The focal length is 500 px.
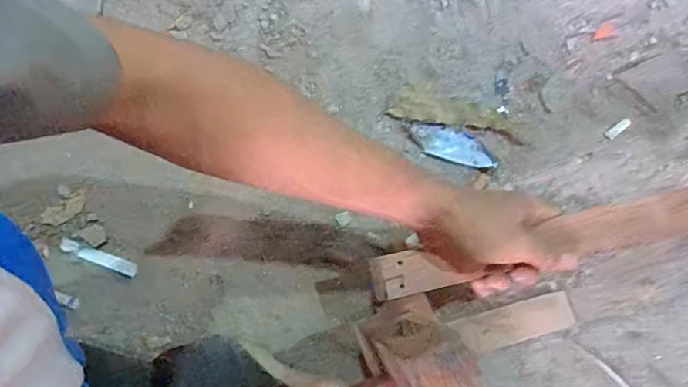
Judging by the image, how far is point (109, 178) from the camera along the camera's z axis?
20.40 inches

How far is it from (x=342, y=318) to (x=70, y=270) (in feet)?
0.903

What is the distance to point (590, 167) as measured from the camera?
1.743ft

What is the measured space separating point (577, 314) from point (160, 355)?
16.06 inches

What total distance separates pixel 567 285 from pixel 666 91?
0.814 ft

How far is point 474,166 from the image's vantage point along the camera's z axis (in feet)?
1.735

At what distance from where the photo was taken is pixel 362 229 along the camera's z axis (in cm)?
50.8

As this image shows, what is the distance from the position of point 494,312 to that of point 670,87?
322mm

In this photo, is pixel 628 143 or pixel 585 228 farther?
pixel 628 143

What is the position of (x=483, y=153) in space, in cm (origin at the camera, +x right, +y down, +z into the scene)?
(14.9, -4.3, 52.9)

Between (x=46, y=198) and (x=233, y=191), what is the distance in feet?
0.630

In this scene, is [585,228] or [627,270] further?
[627,270]

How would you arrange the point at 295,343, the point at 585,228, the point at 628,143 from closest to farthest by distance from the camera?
the point at 585,228 → the point at 295,343 → the point at 628,143

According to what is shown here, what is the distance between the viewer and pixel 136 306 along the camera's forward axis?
0.486 meters

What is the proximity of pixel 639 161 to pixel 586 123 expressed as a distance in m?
0.067

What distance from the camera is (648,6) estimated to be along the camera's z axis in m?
0.574

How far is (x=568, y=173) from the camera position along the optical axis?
531 mm

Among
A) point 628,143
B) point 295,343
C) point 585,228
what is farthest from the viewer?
point 628,143

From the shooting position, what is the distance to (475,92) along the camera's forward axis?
1.808 feet

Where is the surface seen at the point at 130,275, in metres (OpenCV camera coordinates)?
(-0.211, 0.081, 0.493)

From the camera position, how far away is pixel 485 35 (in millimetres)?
568

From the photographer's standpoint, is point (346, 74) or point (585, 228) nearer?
point (585, 228)

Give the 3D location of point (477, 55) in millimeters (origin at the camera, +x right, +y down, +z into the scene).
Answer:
(151, -156, 564)
